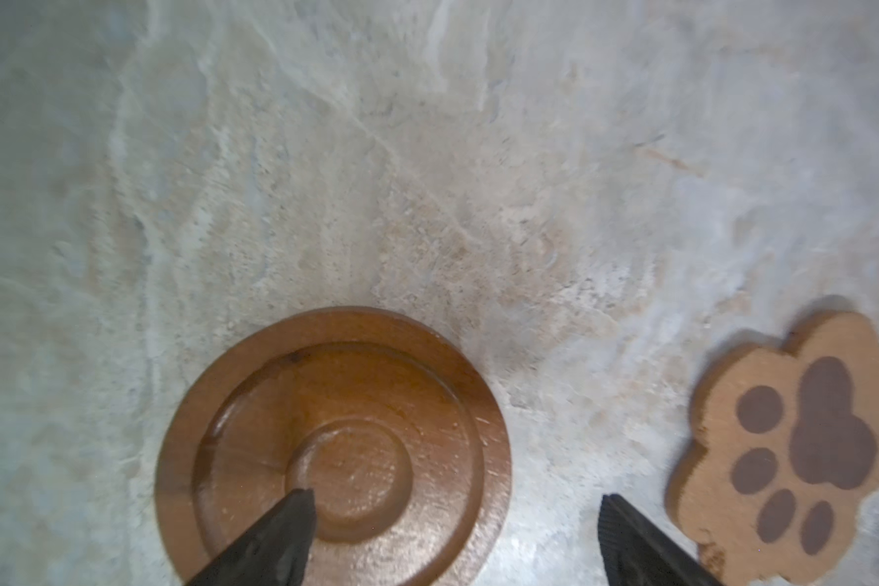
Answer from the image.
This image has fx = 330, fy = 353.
My fingers vs the paw-print coaster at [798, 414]: how far apart, left to right?
=> 0.145 metres to the right
To get my fingers lined up with the brown disc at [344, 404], which way and how far do I move sideways?
=> 0.037 metres to the left
Along the approach vector, what's the offset from the TCP to the brown disc?
=> 0.019 metres
What forward advance puts the fingertips level with the paw-print coaster?
=> 0.046 metres
